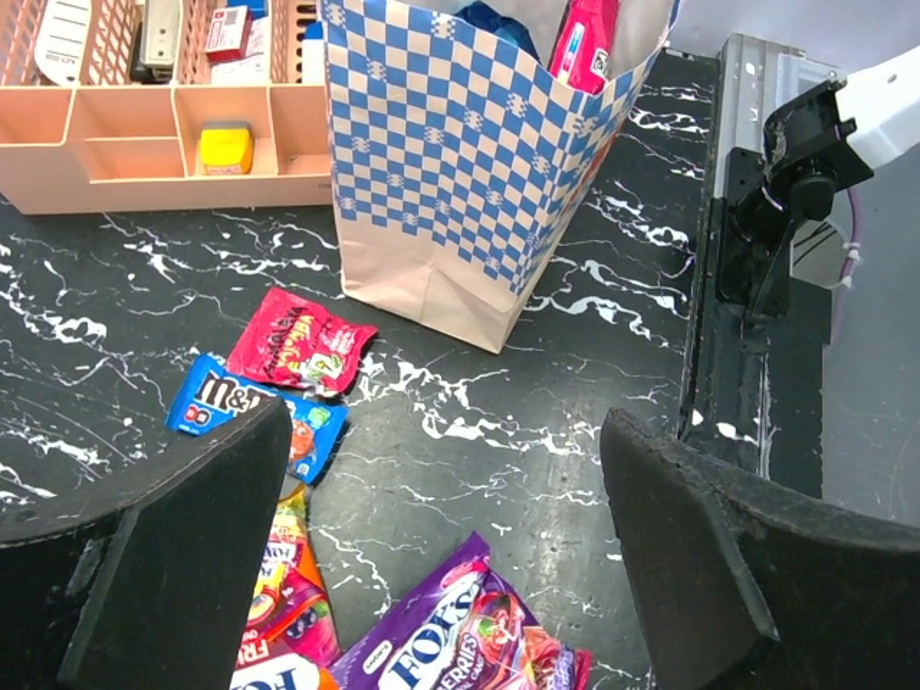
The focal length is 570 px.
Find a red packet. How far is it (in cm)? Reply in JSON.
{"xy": [295, 345], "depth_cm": 47.8}
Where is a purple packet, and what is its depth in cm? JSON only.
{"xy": [462, 633], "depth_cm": 38.1}
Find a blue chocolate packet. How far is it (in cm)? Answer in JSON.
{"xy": [212, 396], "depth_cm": 44.9}
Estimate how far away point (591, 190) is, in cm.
58.6
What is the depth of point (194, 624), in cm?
9.6
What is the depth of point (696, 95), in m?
0.657
